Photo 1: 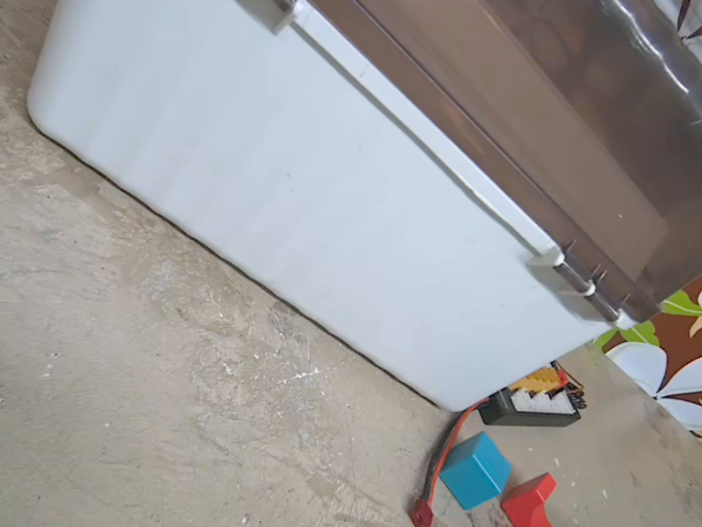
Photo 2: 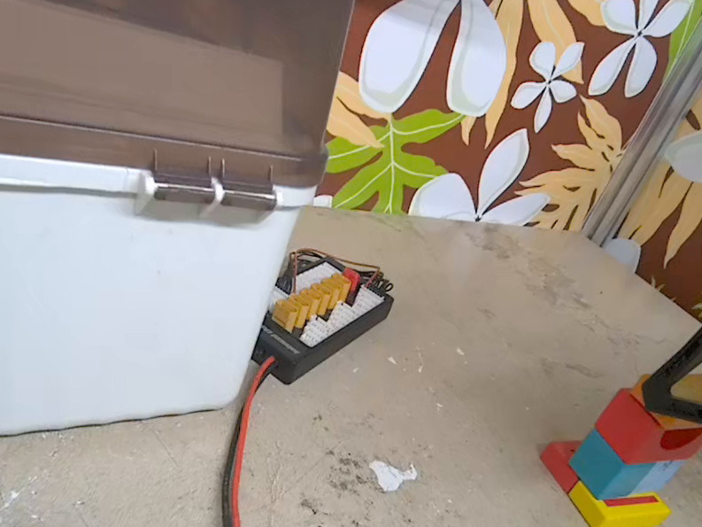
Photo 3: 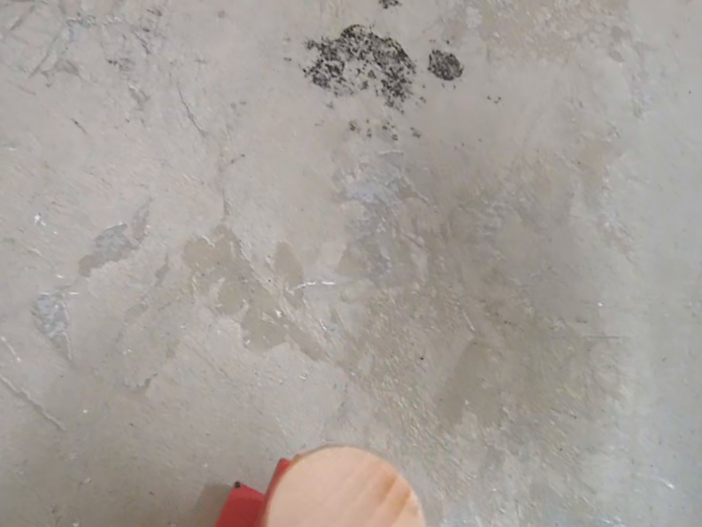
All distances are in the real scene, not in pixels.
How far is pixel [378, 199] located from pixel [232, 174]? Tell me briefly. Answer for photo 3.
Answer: Best guess: 6.8cm.
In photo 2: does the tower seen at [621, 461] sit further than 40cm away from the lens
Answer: nope
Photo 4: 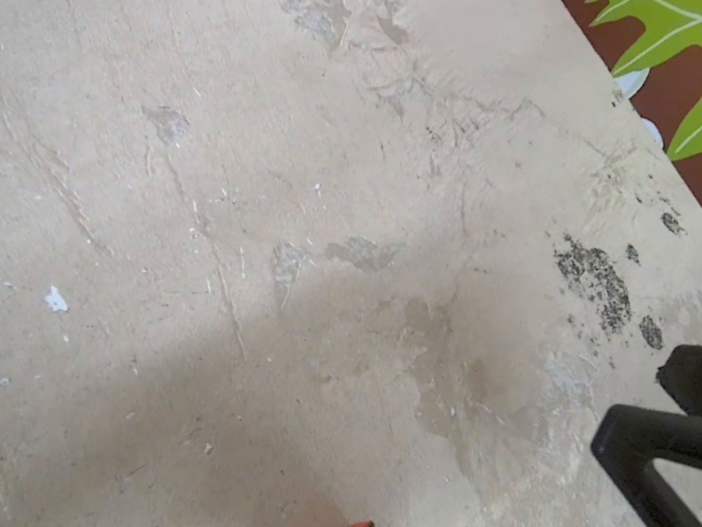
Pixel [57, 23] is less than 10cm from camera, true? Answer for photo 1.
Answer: nope
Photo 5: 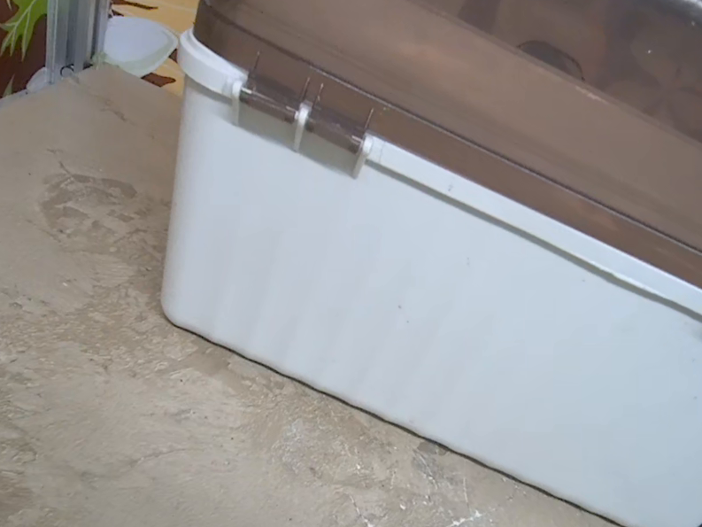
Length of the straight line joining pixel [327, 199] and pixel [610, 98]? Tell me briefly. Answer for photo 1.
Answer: About 13.0cm.
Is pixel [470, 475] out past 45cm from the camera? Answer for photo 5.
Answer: nope
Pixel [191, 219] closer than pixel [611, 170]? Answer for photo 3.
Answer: yep
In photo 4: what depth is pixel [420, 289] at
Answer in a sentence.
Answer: The depth is 27.1cm.
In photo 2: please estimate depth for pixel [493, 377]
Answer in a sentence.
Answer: I'd estimate 45.7cm.
